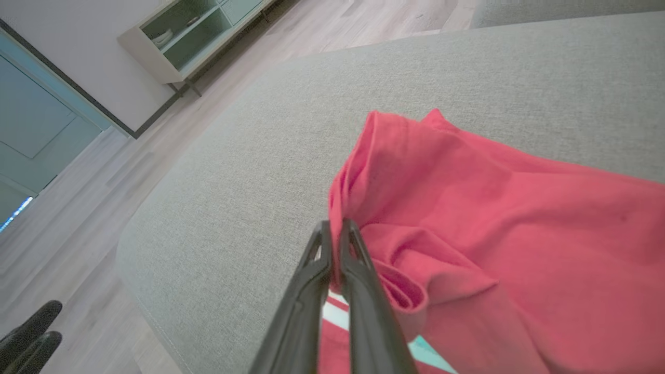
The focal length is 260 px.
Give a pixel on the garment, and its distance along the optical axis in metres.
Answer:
[415,217], 0.140 metres

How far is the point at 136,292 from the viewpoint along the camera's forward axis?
0.316 meters

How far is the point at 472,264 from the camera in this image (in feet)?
0.399

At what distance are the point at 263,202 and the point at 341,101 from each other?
15.1cm

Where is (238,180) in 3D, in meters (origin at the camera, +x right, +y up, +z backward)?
(-0.115, 0.033, -0.313)

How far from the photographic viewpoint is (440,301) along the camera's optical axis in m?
0.118

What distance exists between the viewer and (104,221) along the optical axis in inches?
58.37

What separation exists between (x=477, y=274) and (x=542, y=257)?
3.4cm

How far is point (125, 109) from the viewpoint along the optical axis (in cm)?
192.4

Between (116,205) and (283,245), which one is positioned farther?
(116,205)

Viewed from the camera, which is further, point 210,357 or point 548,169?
point 210,357

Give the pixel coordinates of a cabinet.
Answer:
(193, 37)

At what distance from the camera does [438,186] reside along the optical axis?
0.143m

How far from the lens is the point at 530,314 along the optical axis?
4.50 inches

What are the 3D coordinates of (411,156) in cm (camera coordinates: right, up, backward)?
(4.1, 2.7, -13.4)

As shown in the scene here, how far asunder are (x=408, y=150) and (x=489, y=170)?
0.048 metres

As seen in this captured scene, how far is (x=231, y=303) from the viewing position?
0.227 metres

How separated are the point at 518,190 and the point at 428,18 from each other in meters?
1.318
